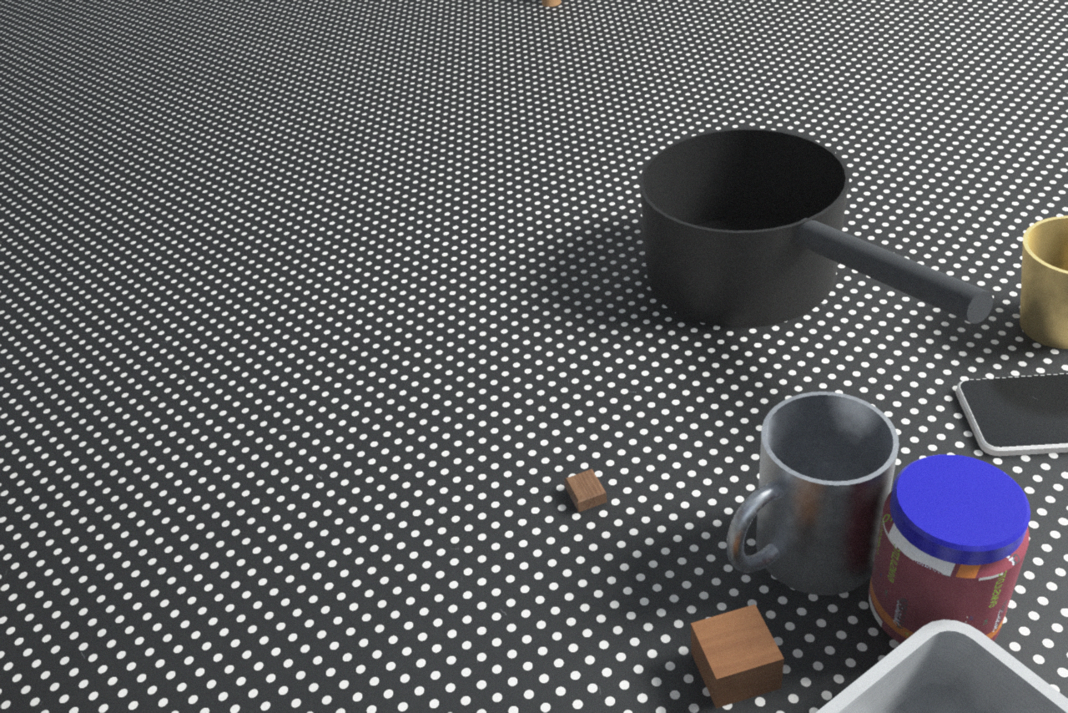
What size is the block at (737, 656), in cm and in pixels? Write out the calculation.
Real size ≈ 4.8 cm
Edges: (724, 612), (750, 697)
Size in the image = sqrt((750 - 724)^2 + (697 - 612)^2) = 89 px
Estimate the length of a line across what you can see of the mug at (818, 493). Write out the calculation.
Real size ≈ 12.4 cm
Edges: (789, 586), (850, 396)
Size in the image = sqrt((850 - 789)^2 + (586 - 396)^2) = 200 px
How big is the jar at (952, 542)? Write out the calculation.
Real size ≈ 9.0 cm
Edges: (939, 619), (967, 456)
Size in the image = sqrt((967 - 939)^2 + (619 - 456)^2) = 165 px
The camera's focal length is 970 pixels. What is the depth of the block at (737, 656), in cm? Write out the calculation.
Distance = focal length * real size / size in the image = 970 * 4.8 / 89 = 52.3 cm
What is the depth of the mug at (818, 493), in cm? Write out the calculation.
Distance = focal length * real size / size in the image = 970 * 12.4 / 200 = 60.1 cm
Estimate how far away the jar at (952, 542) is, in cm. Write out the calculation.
Distance = focal length * real size / size in the image = 970 * 9.0 / 165 = 52.9 cm
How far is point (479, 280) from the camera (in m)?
0.895
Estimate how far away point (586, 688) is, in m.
0.564
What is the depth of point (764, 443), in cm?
56.1
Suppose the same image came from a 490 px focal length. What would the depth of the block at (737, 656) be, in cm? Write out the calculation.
Distance = focal length * real size / size in the image = 490 * 4.8 / 89 = 26.4 cm
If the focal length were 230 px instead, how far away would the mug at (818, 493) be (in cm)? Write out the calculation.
Distance = focal length * real size / size in the image = 230 * 12.4 / 200 = 14.3 cm
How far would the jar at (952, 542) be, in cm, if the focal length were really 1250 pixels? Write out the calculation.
Distance = focal length * real size / size in the image = 1250 * 9.0 / 165 = 68.2 cm
